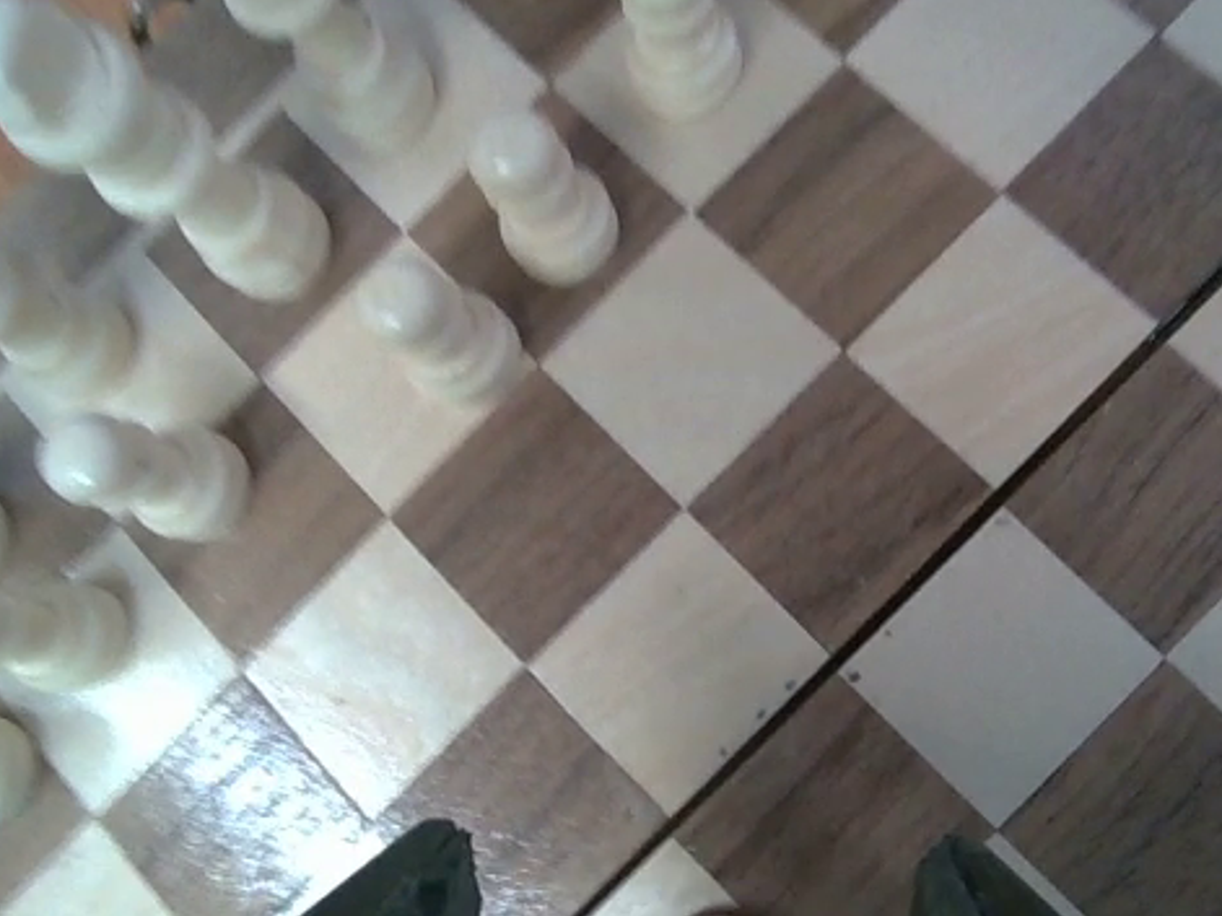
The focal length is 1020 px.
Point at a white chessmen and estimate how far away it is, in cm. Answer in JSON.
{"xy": [55, 79], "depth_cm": 10.3}
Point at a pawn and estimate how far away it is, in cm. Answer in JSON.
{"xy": [182, 481], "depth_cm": 13.7}
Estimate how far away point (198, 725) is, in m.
0.145
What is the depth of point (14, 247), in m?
0.158
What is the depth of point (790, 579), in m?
0.136
